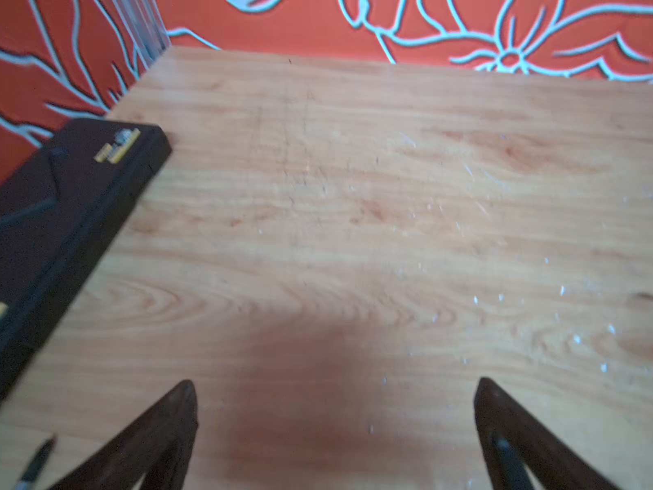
Q1. Pixel (348, 62) is how far from pixel (286, 203)?
[A] 418 millimeters
[B] 254 millimeters
A1. [B] 254 millimeters

Q2. Could you tell me how far apart pixel (602, 124) and pixel (349, 272) really are?
[A] 342 millimeters
[B] 210 millimeters
A2. [A] 342 millimeters

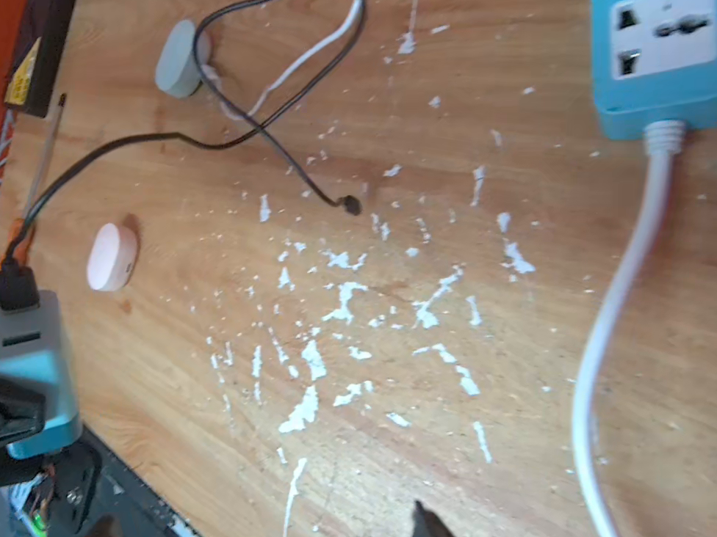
Q3. Pixel (551, 76) is how far from pixel (264, 132)?
[A] 195 millimeters
[B] 101 millimeters
A3. [A] 195 millimeters

Q4. Could you tell me how far apart pixel (667, 393) and pixel (19, 86) really are?
[A] 693 millimeters
[B] 382 millimeters
[C] 1256 millimeters
[D] 2277 millimeters
A4. [A] 693 millimeters

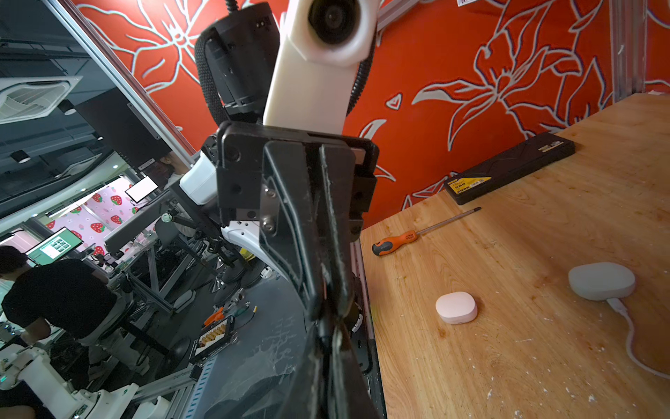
Q5. Pixel (427, 53) is how far from pixel (313, 168)?
[A] 307 millimeters
[B] 579 millimeters
[C] 163 millimeters
[D] 1092 millimeters
A5. [B] 579 millimeters

Q6. Could you tell me how far apart pixel (264, 358) and pixel (114, 23) really are?
[A] 794 millimeters
[B] 1483 millimeters
[C] 425 millimeters
A6. [A] 794 millimeters

